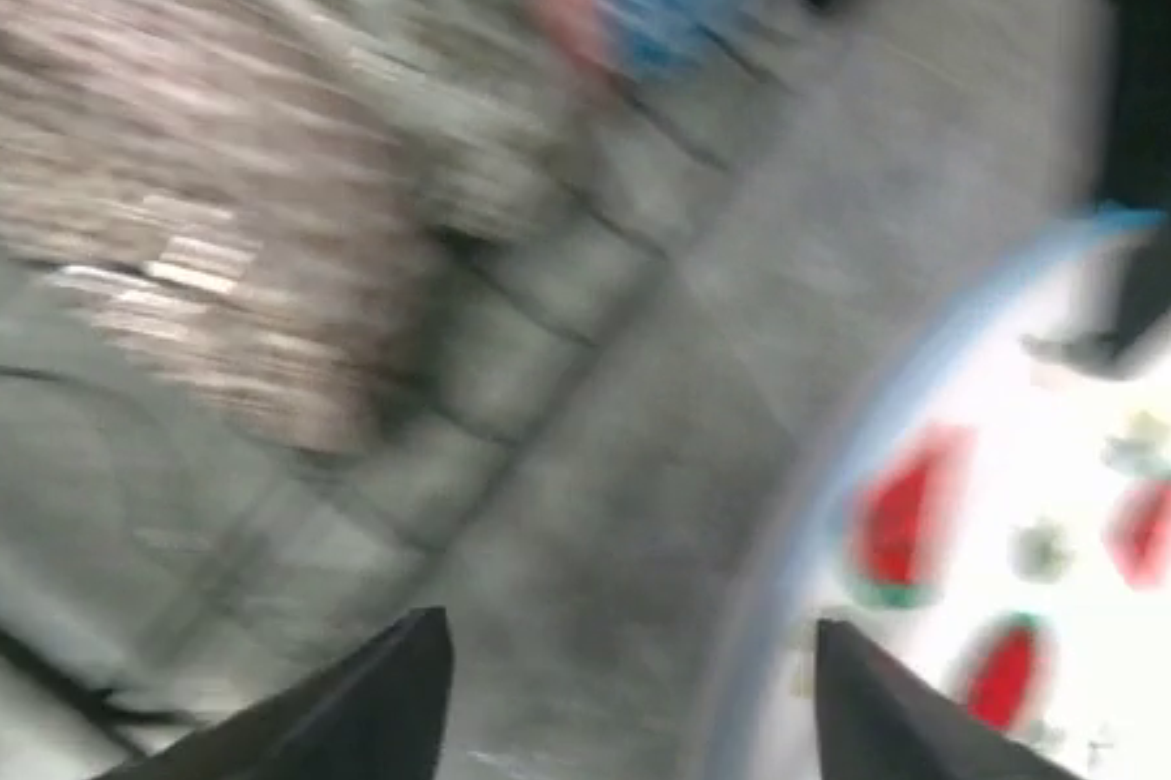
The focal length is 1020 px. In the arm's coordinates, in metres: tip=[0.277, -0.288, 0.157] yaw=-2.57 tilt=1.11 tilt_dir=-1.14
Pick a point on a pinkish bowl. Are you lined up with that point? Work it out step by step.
Pinkish bowl: pixel (152, 173)
Where the gripper would land if lowered straight down: (519, 683)
Gap right in the picture ~ -0.099 m
Gap up in the picture ~ 0.120 m
Picture right, in the arm's axes = (cos(yaw), sin(yaw)) = (cos(-2.57), sin(-2.57)) = (-0.841, -0.541)
Picture up, in the arm's axes = (-sin(yaw), cos(yaw)) = (0.541, -0.841)
Move = gap right * picture right + gap up * picture up = -0.099 * (-0.841, -0.541) + 0.120 * (0.541, -0.841) = (0.148, -0.047) m
New position = tip + move = (0.277, -0.288) + (0.148, -0.047) = (0.425, -0.335) m
Length of the move = sqrt(0.148**2 + (-0.047)**2) = 0.155 m
Lined up (within 0.02 m)? 0.155 >= 0.02, so no
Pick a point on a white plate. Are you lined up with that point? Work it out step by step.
White plate: pixel (1067, 567)
Where the gripper would land if lowered straight down: (519, 683)
Gap right in the picture ~ 0.115 m
Gap up in the picture ~ 0.025 m
Picture right, in the arm's axes = (cos(yaw), sin(yaw)) = (cos(-2.57), sin(-2.57)) = (-0.841, -0.541)
Picture up, in the arm's axes = (-sin(yaw), cos(yaw)) = (0.541, -0.841)
Move = gap right * picture right + gap up * picture up = 0.115 * (-0.841, -0.541) + 0.025 * (0.541, -0.841) = (-0.083, -0.083) m
New position = tip + move = (0.277, -0.288) + (-0.083, -0.083) = (0.194, -0.371) m
Length of the move = sqrt((-0.083)**2 + (-0.083)**2) = 0.117 m
Lined up (within 0.02 m)? 0.117 >= 0.02, so no
